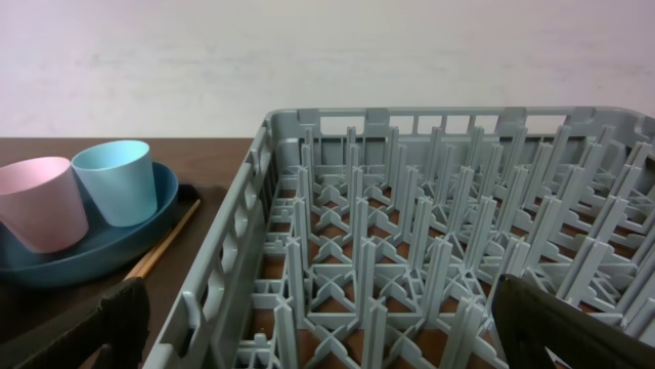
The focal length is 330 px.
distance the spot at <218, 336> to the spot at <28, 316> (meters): 0.207
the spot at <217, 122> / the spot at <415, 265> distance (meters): 0.455
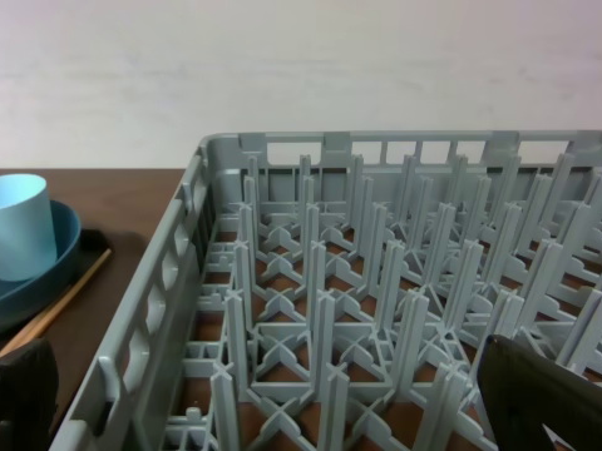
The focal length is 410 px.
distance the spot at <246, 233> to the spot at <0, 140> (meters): 0.483
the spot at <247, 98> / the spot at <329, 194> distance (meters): 0.196
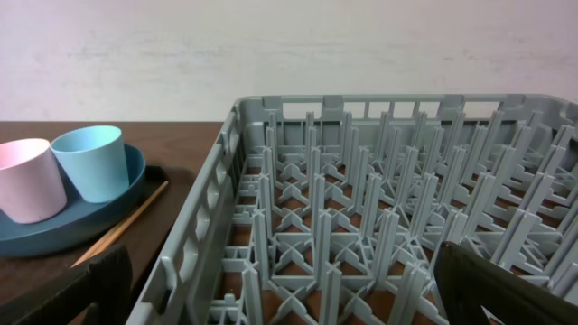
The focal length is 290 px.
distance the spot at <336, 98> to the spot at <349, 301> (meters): 0.296
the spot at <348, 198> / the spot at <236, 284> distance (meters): 0.173
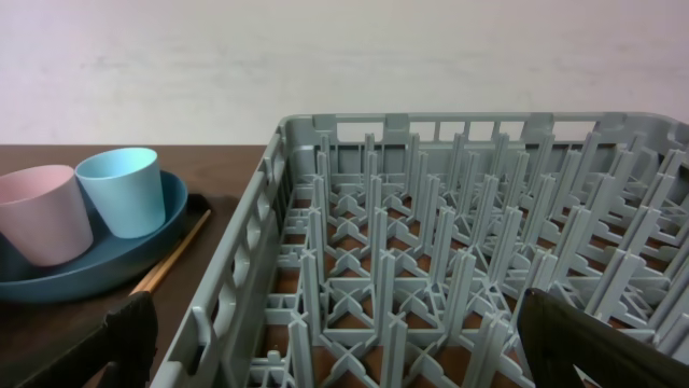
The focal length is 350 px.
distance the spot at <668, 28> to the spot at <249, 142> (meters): 0.663
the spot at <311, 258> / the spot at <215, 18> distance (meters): 0.444
